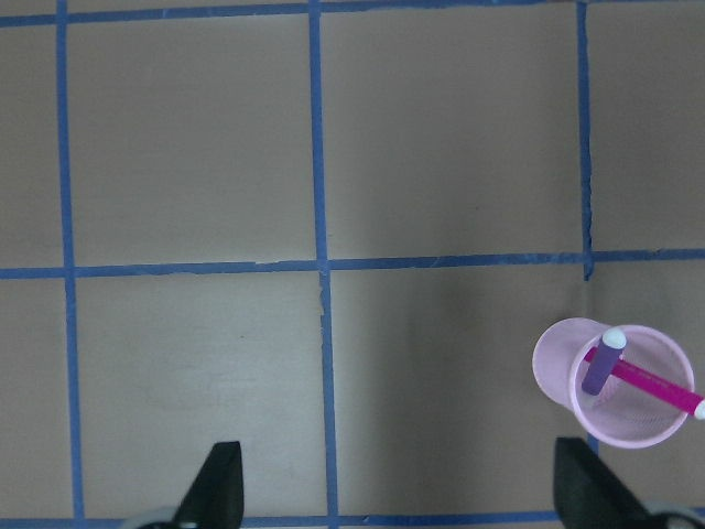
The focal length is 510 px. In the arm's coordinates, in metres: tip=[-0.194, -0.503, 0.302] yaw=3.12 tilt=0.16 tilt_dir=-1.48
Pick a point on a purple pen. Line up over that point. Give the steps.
Purple pen: at (613, 342)
Where the gripper would land: (379, 344)
Error right in the image ≈ 0.159 m
Error up in the image ≈ 0.011 m
Image right, in the arm's axes = (cos(yaw), sin(yaw)) = (cos(3.12), sin(3.12)) = (-1.000, 0.022)
Image up, in the arm's axes = (-sin(yaw), cos(yaw)) = (-0.022, -1.000)
Move = error right × image right + error up × image up = 0.159 × (-1.000, 0.022) + 0.011 × (-0.022, -1.000) = (-0.159, -0.008) m
New position = tip + move = (-0.194, -0.503) + (-0.159, -0.008) = (-0.353, -0.511) m
Length of the move = √((-0.159)² + (-0.008)²) = 0.159 m
Lined up to begin with (within 0.02 m)? 0.159 ≥ 0.02, so no
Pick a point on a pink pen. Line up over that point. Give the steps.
Pink pen: at (681, 397)
Where the gripper would land: (379, 344)
Error right in the image ≈ 0.210 m
Error up in the image ≈ -0.029 m
Image right, in the arm's axes = (cos(yaw), sin(yaw)) = (cos(3.12), sin(3.12)) = (-1.000, 0.022)
Image up, in the arm's axes = (-sin(yaw), cos(yaw)) = (-0.022, -1.000)
Move = error right × image right + error up × image up = 0.210 × (-1.000, 0.022) + (-0.029) × (-0.022, -1.000) = (-0.209, 0.034) m
New position = tip + move = (-0.194, -0.503) + (-0.209, 0.034) = (-0.403, -0.469) m
Length of the move = √((-0.209)² + 0.034²) = 0.212 m
Lined up to begin with (within 0.02 m)? 0.212 ≥ 0.02, so no
